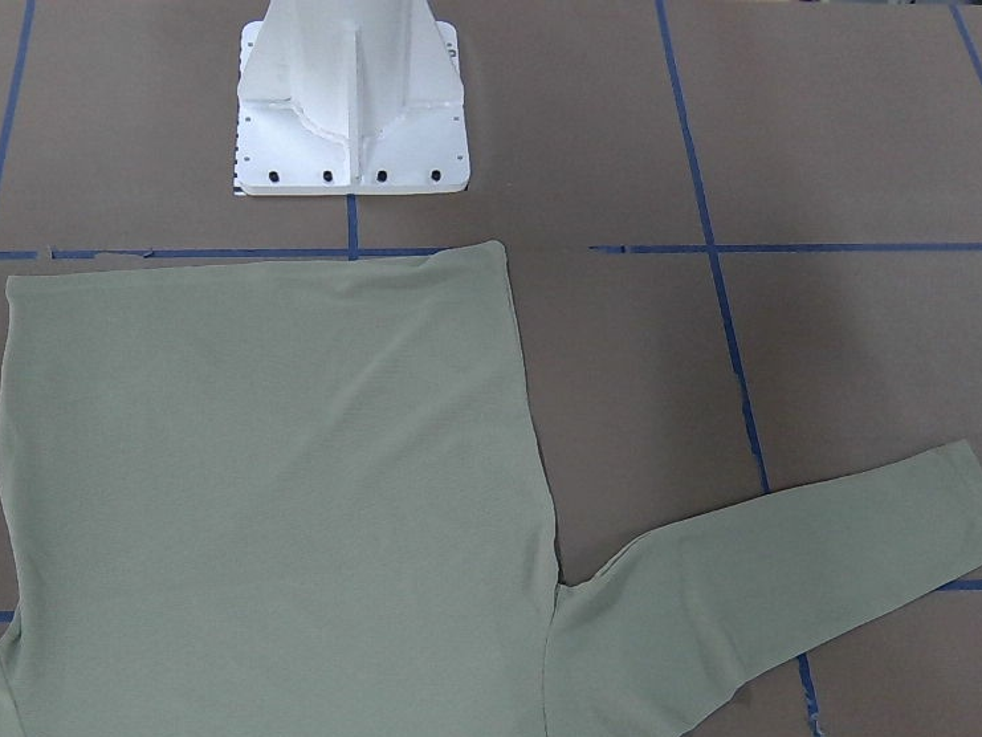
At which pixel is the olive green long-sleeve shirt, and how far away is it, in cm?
(294, 632), 81.6 cm
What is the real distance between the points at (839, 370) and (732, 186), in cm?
26.0
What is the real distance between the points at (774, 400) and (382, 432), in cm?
40.7
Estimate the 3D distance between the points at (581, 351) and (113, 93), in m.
0.633
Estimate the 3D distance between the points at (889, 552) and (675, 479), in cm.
21.3
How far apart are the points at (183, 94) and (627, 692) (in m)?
0.841
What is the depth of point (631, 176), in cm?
106.4
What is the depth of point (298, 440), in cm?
89.5
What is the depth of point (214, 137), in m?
1.064
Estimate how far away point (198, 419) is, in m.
0.904
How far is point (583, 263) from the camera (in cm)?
101.0
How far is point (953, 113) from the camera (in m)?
1.131
